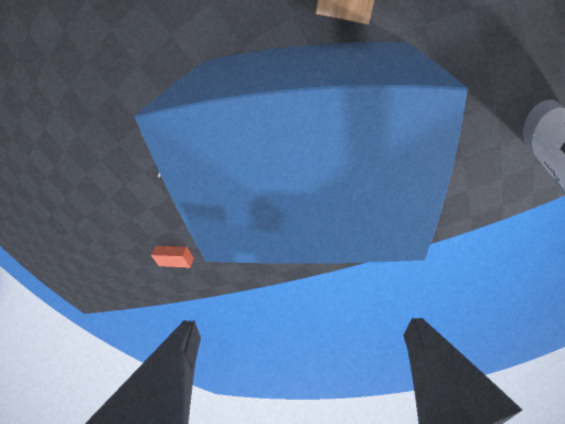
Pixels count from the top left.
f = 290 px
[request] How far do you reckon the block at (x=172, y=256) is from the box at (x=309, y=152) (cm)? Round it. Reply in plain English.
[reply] The block at (x=172, y=256) and the box at (x=309, y=152) are 26 cm apart.
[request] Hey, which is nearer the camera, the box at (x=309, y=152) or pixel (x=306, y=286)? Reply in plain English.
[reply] Of the two, the box at (x=309, y=152) and pixel (x=306, y=286), the one nearest the camera is the box at (x=309, y=152).
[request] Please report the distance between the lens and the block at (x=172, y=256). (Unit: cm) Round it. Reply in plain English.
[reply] The block at (x=172, y=256) appears at a camera distance of 32 cm.
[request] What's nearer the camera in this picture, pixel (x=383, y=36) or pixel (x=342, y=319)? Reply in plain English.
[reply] Depth-wise, of pixel (x=383, y=36) and pixel (x=342, y=319), the nearer is pixel (x=383, y=36).
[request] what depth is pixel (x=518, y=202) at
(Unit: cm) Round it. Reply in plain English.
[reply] In camera coordinates, pixel (x=518, y=202) has a depth of 22 cm.
